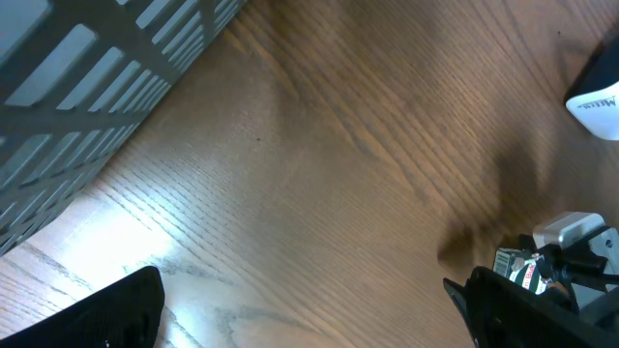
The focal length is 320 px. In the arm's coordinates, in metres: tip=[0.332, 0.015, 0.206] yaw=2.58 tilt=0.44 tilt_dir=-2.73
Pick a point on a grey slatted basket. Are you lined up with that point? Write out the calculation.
Grey slatted basket: at (98, 54)
Spot straight below the gripper: (253, 188)
Offset right in the picture ~ -0.068 m
Offset up in the picture ~ 0.074 m
Picture right, in the arm's axes = (cos(yaw), sin(yaw)) = (cos(2.58), sin(2.58)) = (-0.846, 0.533)
Picture up, in the arm's axes = (-sin(yaw), cos(yaw)) = (-0.533, -0.846)
Move = offset right * picture right + offset up * picture up = -0.068 * (-0.846, 0.533) + 0.074 * (-0.533, -0.846) = (0.018, -0.099) m
New position = tip + move = (0.332, 0.015) + (0.018, -0.099) = (0.350, -0.084) m
Distance to move = sqrt(0.018**2 + (-0.099)**2) = 0.101 m
Lined up (within 0.02 m)? 0.101 >= 0.02, so no
